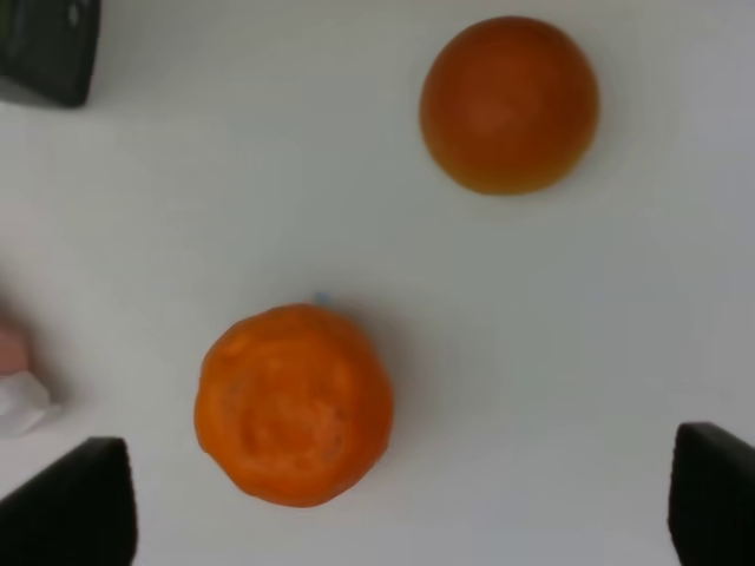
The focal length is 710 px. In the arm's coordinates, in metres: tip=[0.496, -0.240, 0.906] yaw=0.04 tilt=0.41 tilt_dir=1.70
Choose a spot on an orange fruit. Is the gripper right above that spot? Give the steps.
Orange fruit: pixel (294, 406)
Spot straight below the gripper: (404, 366)
Gap right in the image ~ -0.038 m
Gap up in the image ~ -0.008 m
Image right, in the arm's axes = (cos(yaw), sin(yaw)) = (cos(0.04), sin(0.04)) = (0.999, 0.040)
Image up, in the arm's axes = (-sin(yaw), cos(yaw)) = (-0.040, 0.999)
Move = gap right * image right + gap up * image up = -0.038 * (0.999, 0.040) + (-0.008) * (-0.040, 0.999) = (-0.038, -0.010) m
New position = tip + move = (0.496, -0.240) + (-0.038, -0.010) = (0.458, -0.250) m
Length of the move = sqrt((-0.038)**2 + (-0.010)**2) = 0.039 m
Lined up (within 0.02 m)? 0.039 >= 0.02, so no
